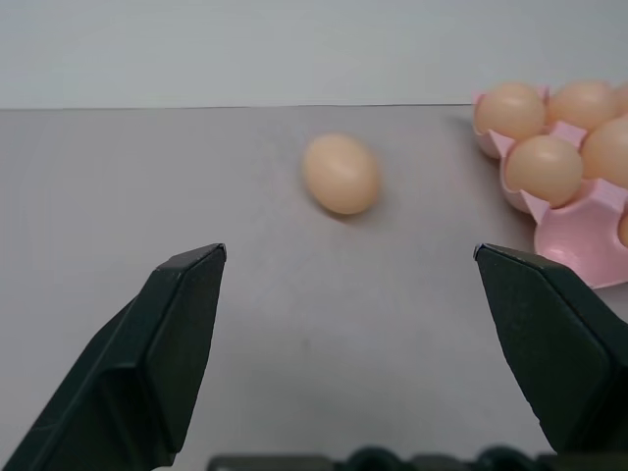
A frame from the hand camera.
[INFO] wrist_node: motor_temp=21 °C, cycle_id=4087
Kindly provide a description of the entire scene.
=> A plain grey surface extends beneath a pale background, and a single light brown egg lies on it. At the right, a pink carton holding several similar eggs is partly cut off by the edge of the photo. Two dark gripper fingers reach in from the lower left and lower right.
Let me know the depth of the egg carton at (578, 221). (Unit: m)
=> 0.213 m
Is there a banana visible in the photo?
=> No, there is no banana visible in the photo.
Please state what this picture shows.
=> The picture shows a light brown egg resting on a grey surface between two dark gripper fingers, with a pink carton of similar eggs at the right edge.
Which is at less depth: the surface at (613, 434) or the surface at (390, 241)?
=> the surface at (613, 434)
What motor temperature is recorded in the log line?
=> The recorded motor temperature is 21 °C.
